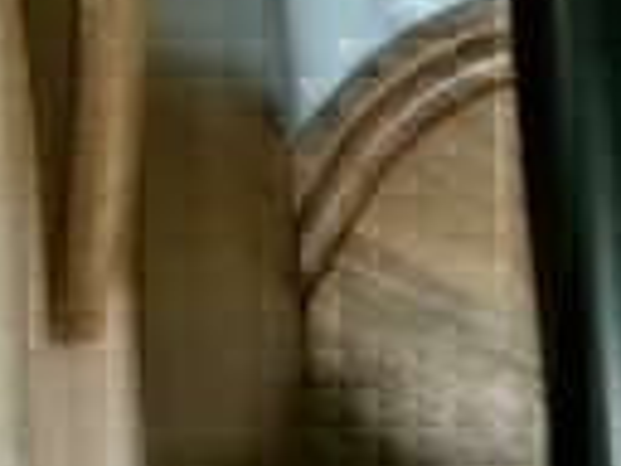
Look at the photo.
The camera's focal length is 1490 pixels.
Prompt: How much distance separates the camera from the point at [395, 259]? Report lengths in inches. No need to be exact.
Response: 9 in from the camera.

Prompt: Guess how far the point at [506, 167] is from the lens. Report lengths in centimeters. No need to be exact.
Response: Looks like 24 cm.

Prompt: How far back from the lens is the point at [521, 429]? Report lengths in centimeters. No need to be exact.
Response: It's 24 cm away.

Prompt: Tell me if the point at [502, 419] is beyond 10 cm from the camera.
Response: Yes.

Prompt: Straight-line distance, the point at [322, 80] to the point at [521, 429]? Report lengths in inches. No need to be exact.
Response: Approximately 3 in.

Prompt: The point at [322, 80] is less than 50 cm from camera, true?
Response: Yes.

